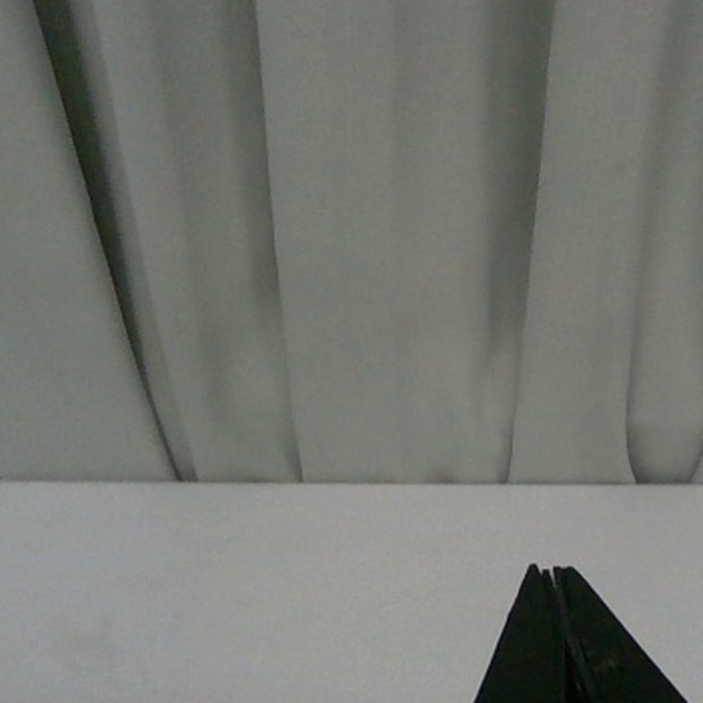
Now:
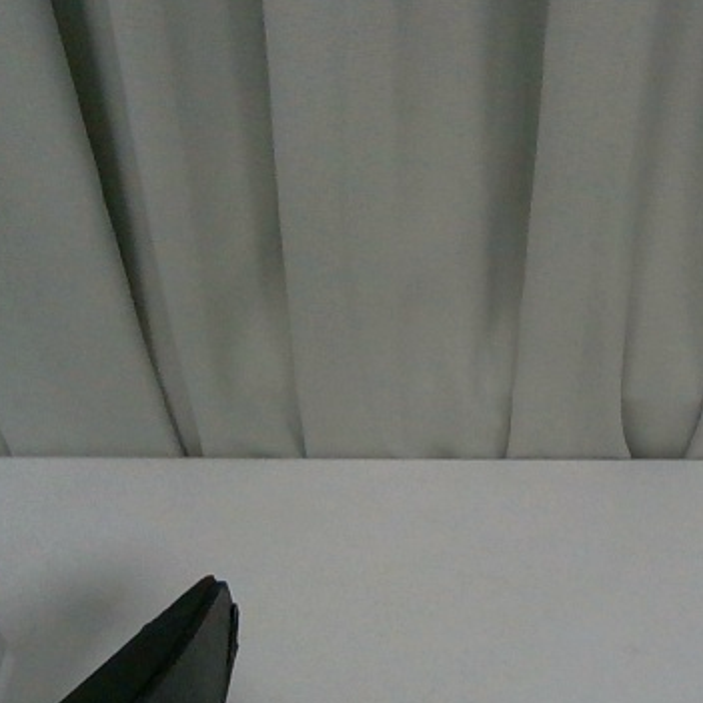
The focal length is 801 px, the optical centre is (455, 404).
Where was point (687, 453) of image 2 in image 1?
[694, 478]
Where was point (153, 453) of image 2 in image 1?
[145, 477]
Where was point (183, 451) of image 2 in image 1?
[176, 475]
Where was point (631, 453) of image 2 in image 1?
[637, 478]
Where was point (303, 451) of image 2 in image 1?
[299, 476]
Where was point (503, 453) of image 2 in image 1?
[505, 478]
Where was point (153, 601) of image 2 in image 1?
[142, 636]
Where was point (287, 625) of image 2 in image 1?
[281, 662]
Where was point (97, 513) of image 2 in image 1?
[86, 541]
